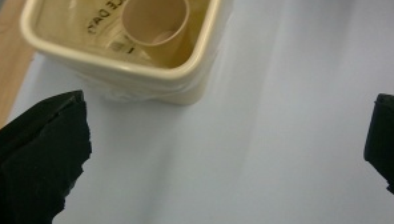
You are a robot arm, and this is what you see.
From pixel x=92, y=64, how far is the brown paper cup at x=156, y=14? Answer in mm. Reply in plain English.

About 140 millimetres, straight-line.

How far away from the viewer does the brown paper cup at x=156, y=14 sit? Answer in mm. Reply in plain English.

The depth is 339 millimetres.

what depth is pixel x=128, y=213 at
Answer in mm. Reply in plain English.

That's 349 millimetres.

Which one is closer up, pixel x=200, y=20 or pixel x=93, y=86? Reply in plain English.

Pixel x=93, y=86 is in front.

How far does the camera sit from pixel x=305, y=32? Answer in mm. Reply in plain English.

The depth is 368 millimetres.

I need the actual distance from pixel x=128, y=213 to pixel x=305, y=32, not the on-screen one. Answer in mm. Reply in plain English.

About 315 millimetres apart.

Farther one, pixel x=97, y=40 or pixel x=92, y=64? Reply in plain English.

Pixel x=97, y=40 is deeper.

